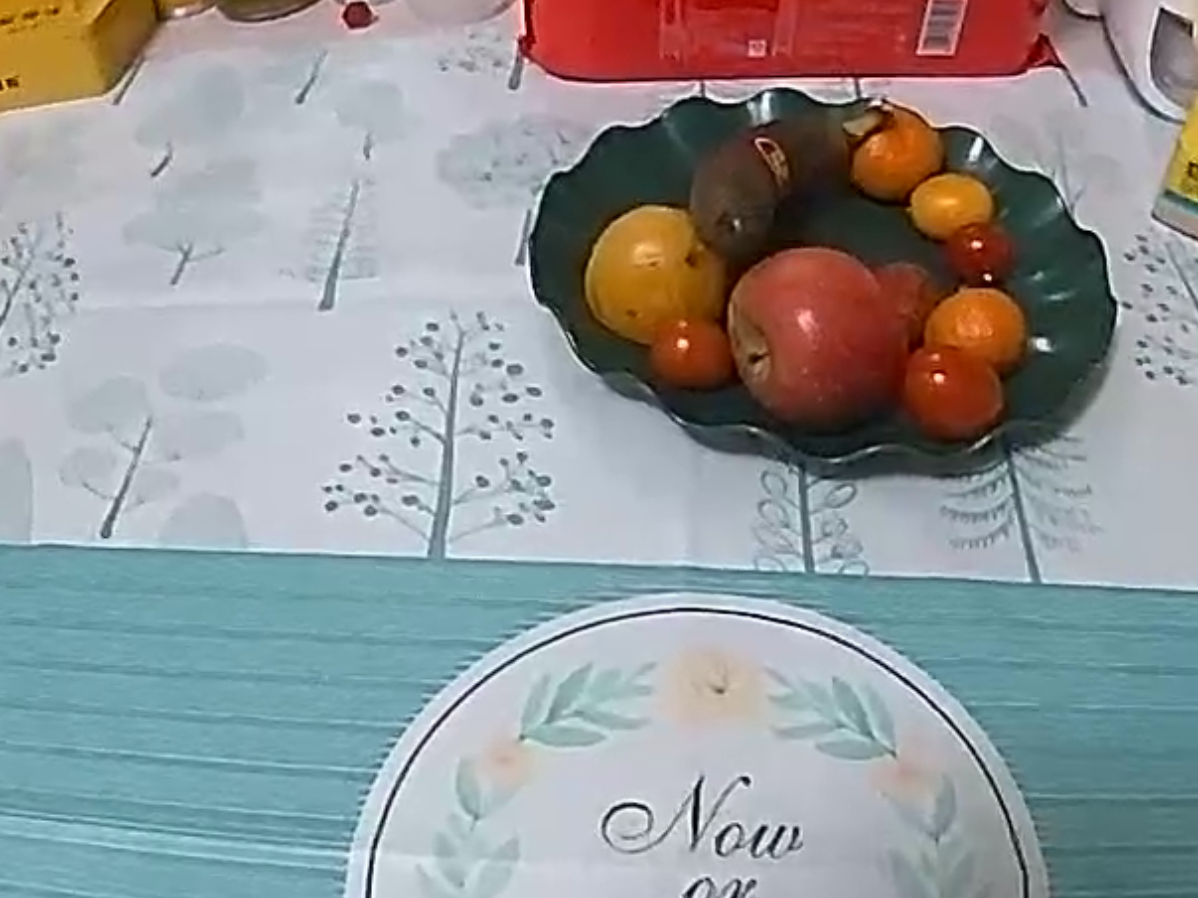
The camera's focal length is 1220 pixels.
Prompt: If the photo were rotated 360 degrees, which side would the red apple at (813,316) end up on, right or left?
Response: Right.

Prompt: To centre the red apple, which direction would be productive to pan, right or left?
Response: Right.

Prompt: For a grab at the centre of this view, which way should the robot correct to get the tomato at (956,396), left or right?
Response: Right.

